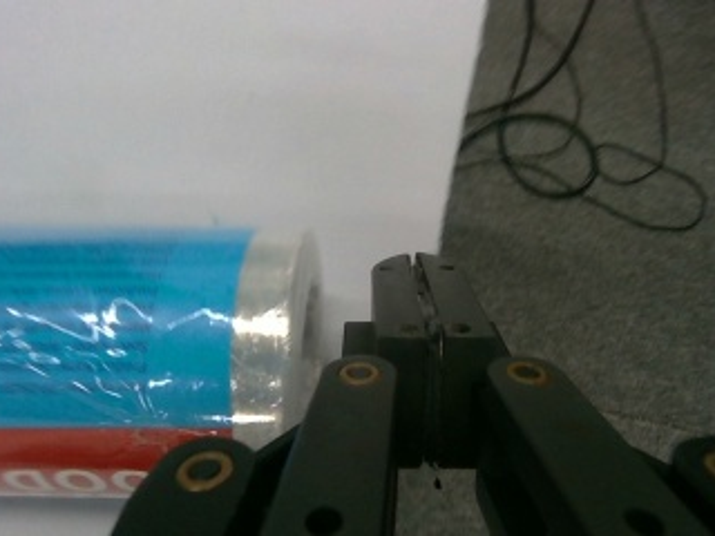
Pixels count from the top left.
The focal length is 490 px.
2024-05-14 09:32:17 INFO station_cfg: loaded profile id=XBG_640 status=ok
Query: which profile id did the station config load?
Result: It loaded profile id XBG_640.
Query: how far away is the point at column 291, row 206 from the camera in this shot
Result: 158 millimeters
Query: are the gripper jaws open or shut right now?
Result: Shut, or very nearly
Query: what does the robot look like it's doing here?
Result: Probably reaching for the wrapped roll
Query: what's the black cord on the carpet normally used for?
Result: It's normally used to carry power or data between devices.
